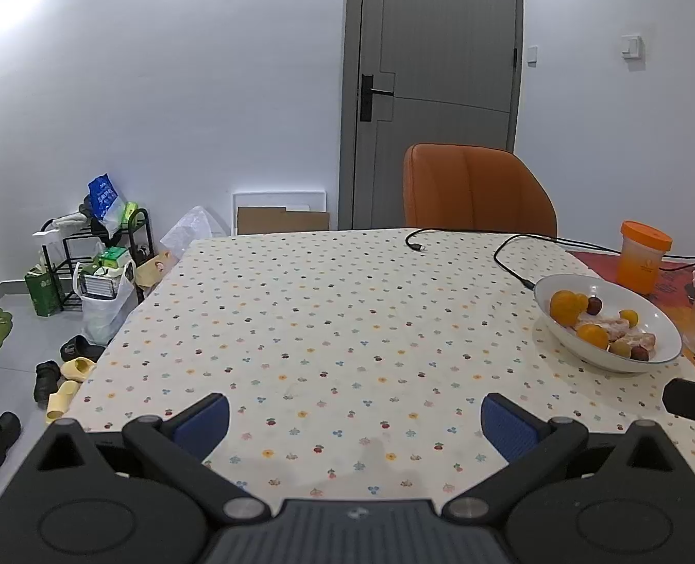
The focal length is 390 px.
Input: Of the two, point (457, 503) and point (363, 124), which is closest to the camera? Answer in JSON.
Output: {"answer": "point (457, 503)"}
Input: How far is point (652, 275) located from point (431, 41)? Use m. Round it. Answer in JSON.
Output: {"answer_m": 1.52}
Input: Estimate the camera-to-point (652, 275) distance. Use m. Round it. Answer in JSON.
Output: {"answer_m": 0.50}
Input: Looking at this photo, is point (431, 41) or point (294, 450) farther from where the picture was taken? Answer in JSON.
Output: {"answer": "point (431, 41)"}
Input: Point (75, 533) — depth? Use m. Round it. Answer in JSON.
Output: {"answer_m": 0.04}
